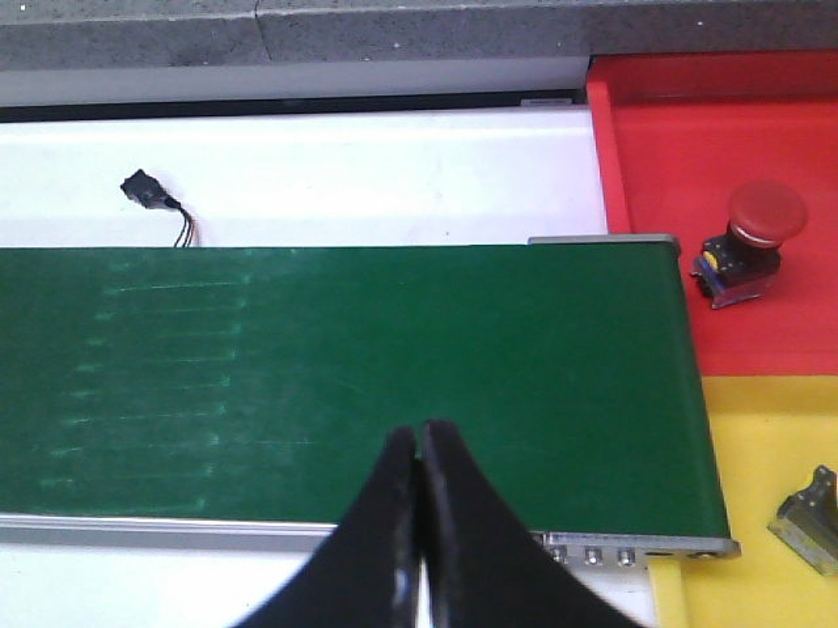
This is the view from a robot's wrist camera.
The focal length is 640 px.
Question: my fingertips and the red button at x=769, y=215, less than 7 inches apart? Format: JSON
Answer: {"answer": false}

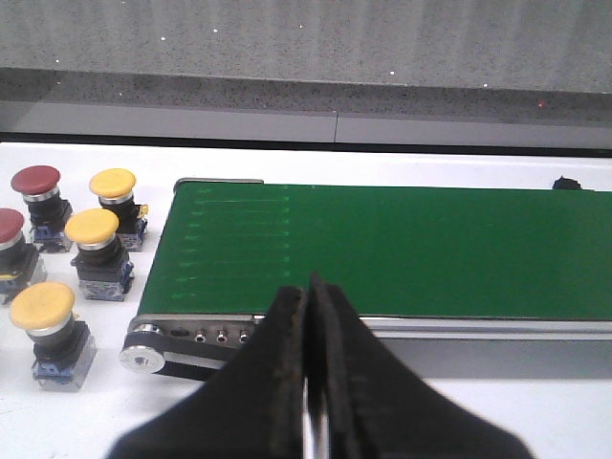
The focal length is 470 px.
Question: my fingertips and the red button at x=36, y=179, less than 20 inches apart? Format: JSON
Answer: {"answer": true}

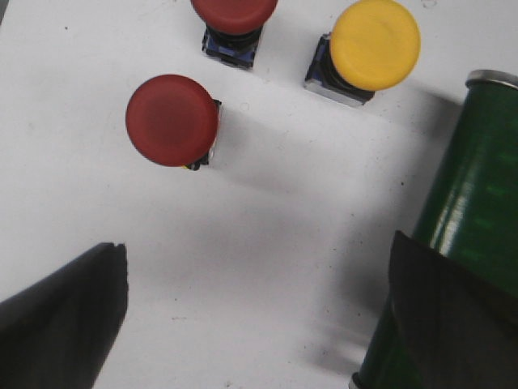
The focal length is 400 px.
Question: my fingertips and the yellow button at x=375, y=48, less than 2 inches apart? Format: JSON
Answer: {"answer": false}

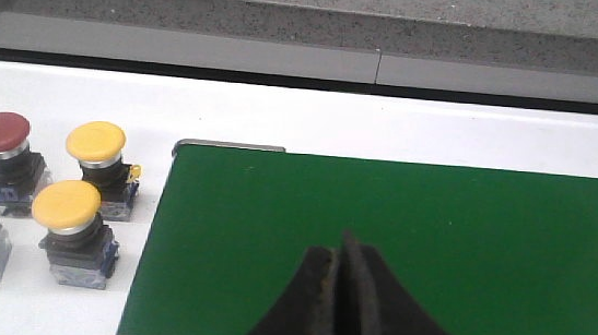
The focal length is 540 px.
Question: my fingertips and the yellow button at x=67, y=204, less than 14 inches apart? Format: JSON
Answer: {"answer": true}

